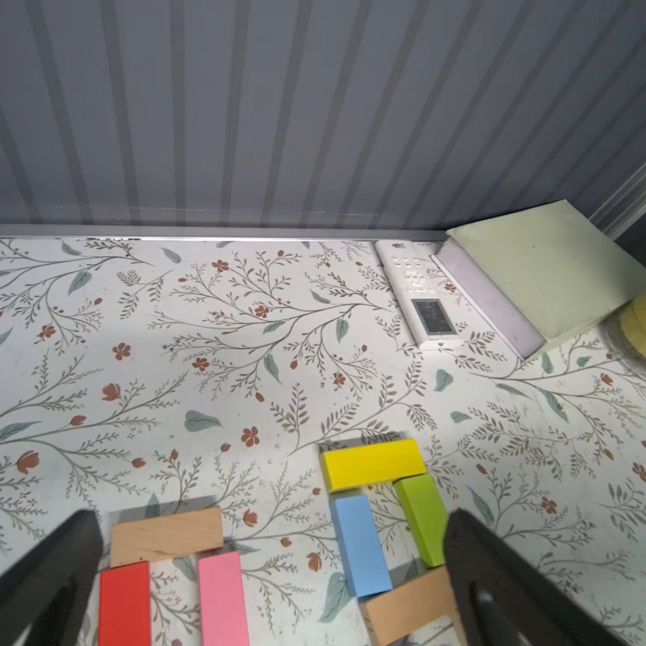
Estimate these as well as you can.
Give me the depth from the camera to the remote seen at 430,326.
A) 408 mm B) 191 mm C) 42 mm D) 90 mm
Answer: A
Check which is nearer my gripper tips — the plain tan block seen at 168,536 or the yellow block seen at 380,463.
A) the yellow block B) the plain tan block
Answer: B
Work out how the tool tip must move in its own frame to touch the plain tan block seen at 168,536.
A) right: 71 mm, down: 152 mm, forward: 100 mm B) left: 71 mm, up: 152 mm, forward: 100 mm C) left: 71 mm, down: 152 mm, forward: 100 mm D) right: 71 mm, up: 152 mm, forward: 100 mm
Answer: C
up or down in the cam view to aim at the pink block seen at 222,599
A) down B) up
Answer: A
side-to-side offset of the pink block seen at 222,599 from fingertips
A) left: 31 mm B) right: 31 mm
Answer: A
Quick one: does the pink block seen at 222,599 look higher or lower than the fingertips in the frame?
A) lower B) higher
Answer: A
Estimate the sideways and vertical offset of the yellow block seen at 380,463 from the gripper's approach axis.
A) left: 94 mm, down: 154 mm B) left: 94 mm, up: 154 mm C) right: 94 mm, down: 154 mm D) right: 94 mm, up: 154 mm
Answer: C
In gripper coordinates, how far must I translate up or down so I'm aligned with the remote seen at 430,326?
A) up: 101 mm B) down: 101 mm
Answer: B
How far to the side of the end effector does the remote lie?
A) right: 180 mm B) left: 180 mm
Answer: A
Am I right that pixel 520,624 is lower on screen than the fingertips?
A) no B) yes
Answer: B
